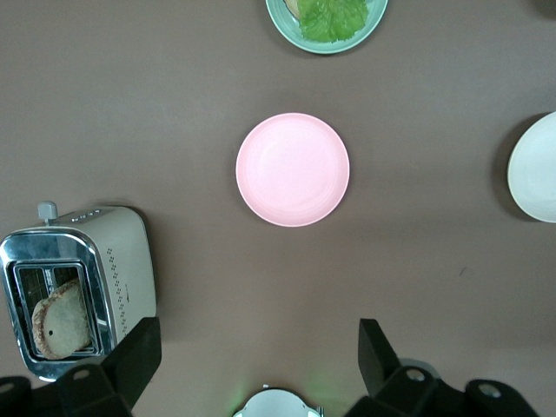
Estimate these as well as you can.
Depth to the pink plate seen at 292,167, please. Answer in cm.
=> Roughly 60.9cm from the viewpoint.
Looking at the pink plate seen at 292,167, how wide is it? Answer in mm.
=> Something like 198mm.
